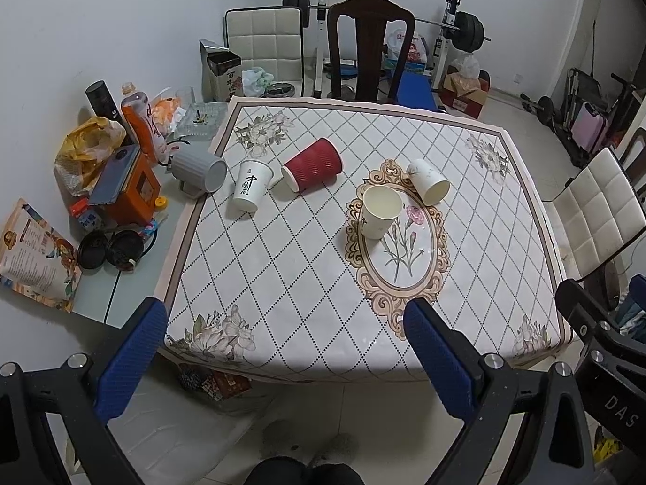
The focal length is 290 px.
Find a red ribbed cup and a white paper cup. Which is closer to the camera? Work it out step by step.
Red ribbed cup: pixel (313, 171), depth ~ 58.4 cm
White paper cup: pixel (379, 211), depth ~ 48.5 cm
Comparison: 48.5 < 58.4
Answer: white paper cup
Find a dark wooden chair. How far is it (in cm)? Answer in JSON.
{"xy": [368, 47], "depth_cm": 117.6}
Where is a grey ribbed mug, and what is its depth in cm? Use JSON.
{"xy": [199, 172], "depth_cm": 58.1}
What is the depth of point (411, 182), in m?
0.627
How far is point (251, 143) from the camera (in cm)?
72.7
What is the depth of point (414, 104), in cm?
169.0
